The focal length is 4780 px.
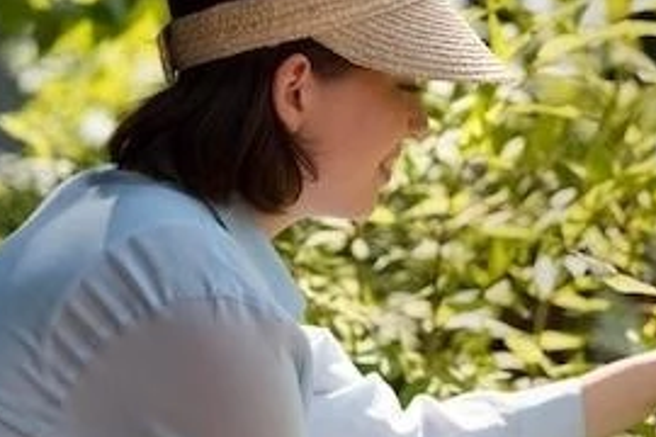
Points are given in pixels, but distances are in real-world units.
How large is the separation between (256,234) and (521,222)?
4.57ft

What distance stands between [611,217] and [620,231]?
43 millimetres

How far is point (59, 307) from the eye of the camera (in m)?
3.89

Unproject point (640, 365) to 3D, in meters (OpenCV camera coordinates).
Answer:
(0.31, 0.15, 4.72)

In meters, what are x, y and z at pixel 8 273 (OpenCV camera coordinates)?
(-0.27, 0.05, 3.97)

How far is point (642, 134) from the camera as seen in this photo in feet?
18.3

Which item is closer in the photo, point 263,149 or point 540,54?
point 263,149

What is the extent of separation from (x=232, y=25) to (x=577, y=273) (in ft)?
2.87

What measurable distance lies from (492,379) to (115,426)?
58.5 inches

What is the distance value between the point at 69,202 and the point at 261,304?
268 mm

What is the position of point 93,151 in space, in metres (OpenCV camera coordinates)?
(-0.32, -0.09, 6.59)

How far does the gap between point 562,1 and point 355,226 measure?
830 mm

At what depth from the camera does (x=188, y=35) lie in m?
4.15

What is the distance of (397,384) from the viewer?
5.30m

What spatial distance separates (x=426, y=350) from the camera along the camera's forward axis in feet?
18.0

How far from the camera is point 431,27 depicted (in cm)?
414

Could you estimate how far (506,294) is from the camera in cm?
551

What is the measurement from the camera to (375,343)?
5359 millimetres

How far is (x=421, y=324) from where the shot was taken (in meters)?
5.53

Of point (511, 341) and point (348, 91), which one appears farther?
point (511, 341)
